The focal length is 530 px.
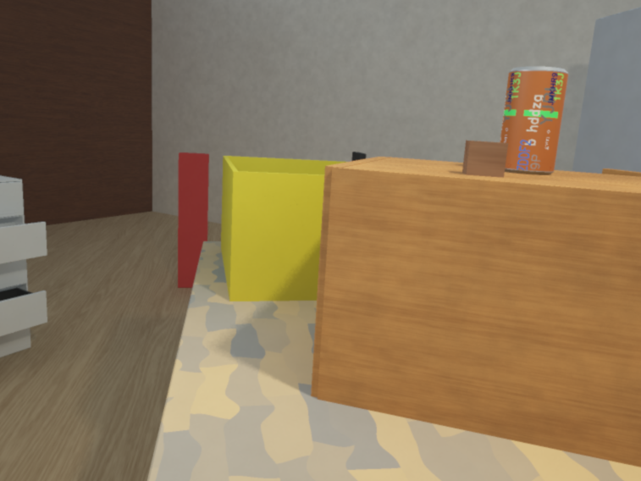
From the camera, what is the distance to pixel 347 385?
580 mm

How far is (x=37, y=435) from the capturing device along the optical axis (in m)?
1.563

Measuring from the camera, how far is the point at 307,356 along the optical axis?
2.310 ft

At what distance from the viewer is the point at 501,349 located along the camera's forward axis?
52.3 cm

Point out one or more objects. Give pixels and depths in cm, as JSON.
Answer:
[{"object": "can", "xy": [533, 118], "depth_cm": 60.6}, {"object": "block", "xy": [484, 158], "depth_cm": 54.4}]

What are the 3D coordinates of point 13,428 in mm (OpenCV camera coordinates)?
(-916, 563, 1589)

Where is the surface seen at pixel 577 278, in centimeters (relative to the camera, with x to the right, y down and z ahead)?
(23.8, 3.5, 49.0)

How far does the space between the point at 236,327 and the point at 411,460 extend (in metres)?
0.369

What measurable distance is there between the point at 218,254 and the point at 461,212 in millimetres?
794

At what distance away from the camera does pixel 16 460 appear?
1.449m

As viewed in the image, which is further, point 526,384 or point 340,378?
point 340,378

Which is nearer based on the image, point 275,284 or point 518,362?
point 518,362

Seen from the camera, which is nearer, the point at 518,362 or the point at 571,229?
the point at 571,229

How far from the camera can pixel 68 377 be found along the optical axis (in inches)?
75.43

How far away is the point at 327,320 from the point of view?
1.878ft

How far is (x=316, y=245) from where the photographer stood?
909 millimetres

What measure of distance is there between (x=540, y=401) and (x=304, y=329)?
1.198 feet

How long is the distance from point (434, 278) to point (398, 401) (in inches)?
5.62
